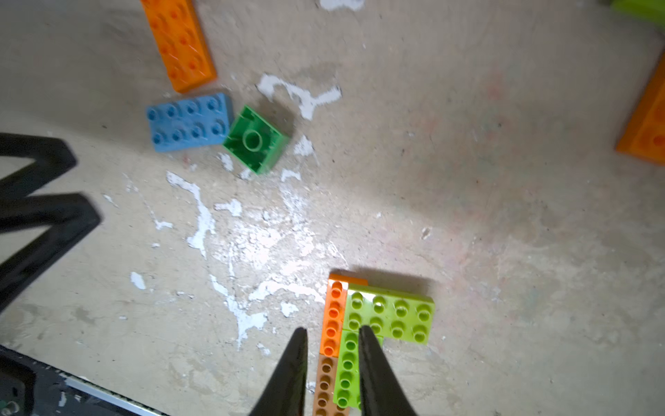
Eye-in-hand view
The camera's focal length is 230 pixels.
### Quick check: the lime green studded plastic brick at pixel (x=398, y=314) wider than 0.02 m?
Yes.

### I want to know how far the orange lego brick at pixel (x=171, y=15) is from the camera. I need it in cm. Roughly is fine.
Maybe 16 cm.

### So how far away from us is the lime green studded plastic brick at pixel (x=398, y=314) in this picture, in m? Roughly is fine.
Somewhere near 0.17 m.

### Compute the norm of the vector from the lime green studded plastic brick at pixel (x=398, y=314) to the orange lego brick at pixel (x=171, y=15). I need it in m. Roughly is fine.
About 0.25 m, straight-line.

